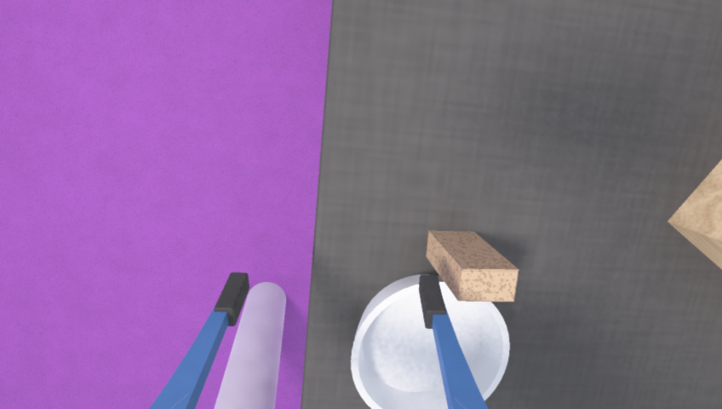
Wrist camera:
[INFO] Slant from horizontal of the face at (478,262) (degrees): 90
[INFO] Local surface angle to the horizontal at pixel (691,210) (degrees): 90
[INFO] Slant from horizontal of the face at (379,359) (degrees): 0
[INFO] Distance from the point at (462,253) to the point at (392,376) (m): 0.083
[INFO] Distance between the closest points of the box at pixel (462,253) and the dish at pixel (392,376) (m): 0.004
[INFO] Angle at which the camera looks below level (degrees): 75
